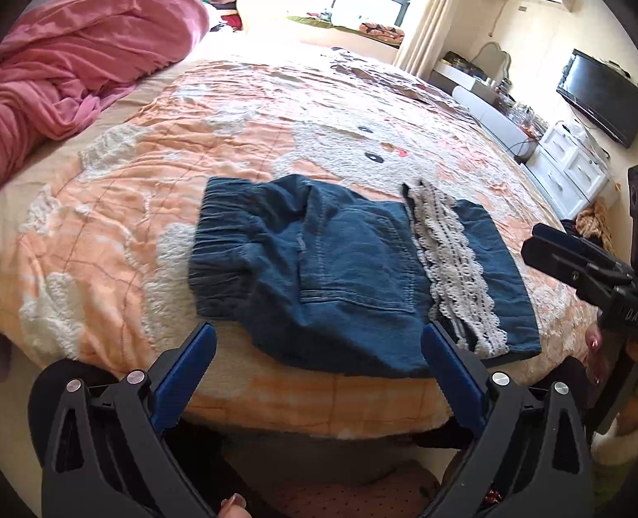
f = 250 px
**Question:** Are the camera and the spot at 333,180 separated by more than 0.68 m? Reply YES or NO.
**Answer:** NO

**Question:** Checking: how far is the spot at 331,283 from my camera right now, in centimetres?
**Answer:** approx. 15.1 cm

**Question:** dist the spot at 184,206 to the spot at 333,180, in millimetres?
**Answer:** approx. 176 mm

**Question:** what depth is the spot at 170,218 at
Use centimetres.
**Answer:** approx. 19.3 cm

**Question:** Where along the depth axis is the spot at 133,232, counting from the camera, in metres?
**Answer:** approx. 0.178 m

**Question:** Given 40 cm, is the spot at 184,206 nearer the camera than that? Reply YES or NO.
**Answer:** YES

